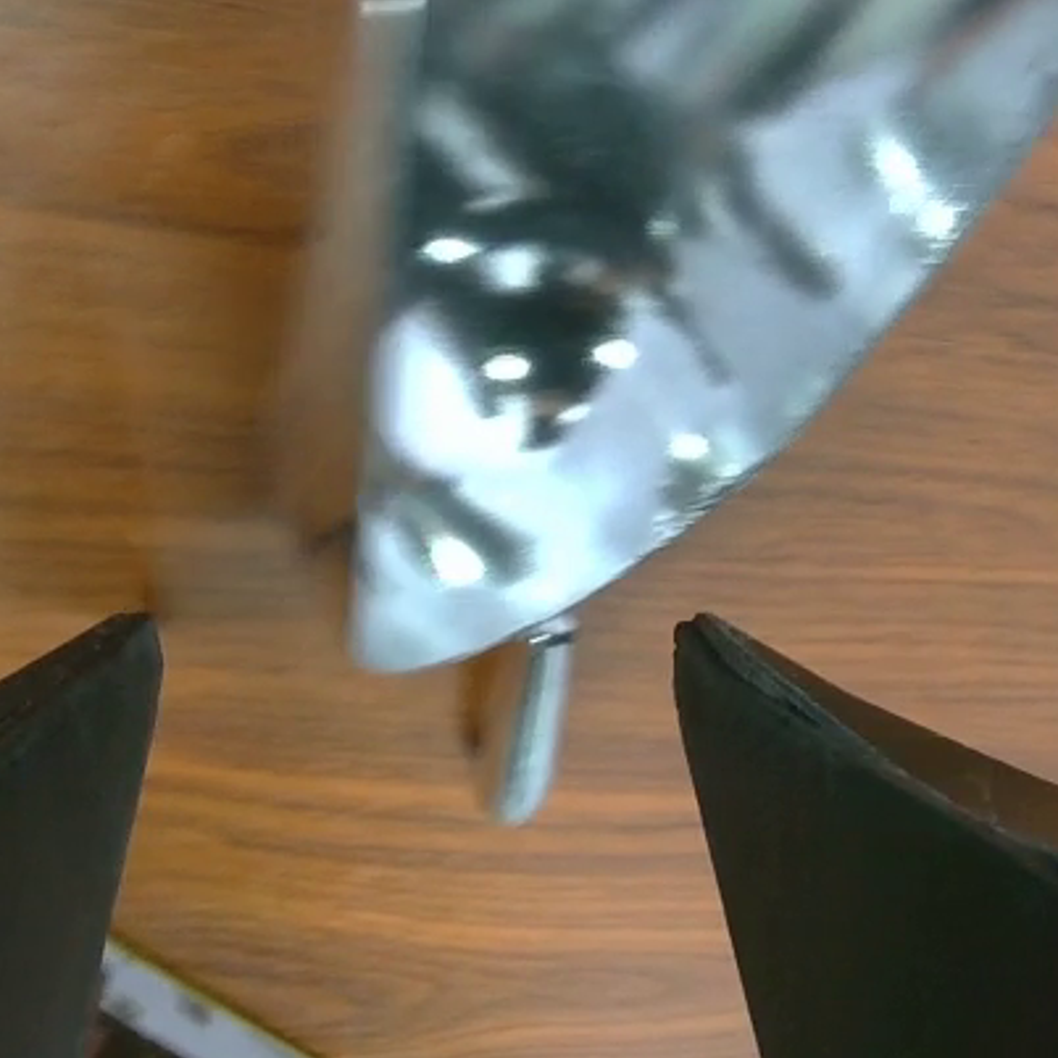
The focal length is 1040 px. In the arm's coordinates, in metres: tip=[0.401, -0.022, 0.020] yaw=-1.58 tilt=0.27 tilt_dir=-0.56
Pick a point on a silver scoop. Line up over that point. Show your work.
Silver scoop: at (677, 114)
Spot straight below the gripper: (401, 586)
Error right in the picture ≈ 0.027 m
Error up in the picture ≈ 0.073 m
Picture right, in the arm's axes = (cos(yaw), sin(yaw)) = (cos(-1.58), sin(-1.58)) = (-0.009, -1.000)
Picture up, in the arm's axes = (-sin(yaw), cos(yaw)) = (1.000, -0.009)
Move = error right · picture right + error up · picture up = 0.027 · (-0.009, -1.000) + 0.073 · (1.000, -0.009) = (0.073, -0.028) m
New position = tip + move = (0.401, -0.022) + (0.073, -0.028) = (0.474, -0.050) m
Distance to move = √(0.073² + (-0.028)²) = 0.078 m
Already lined up (within 0.02 m)? 0.078 ≥ 0.02, so no
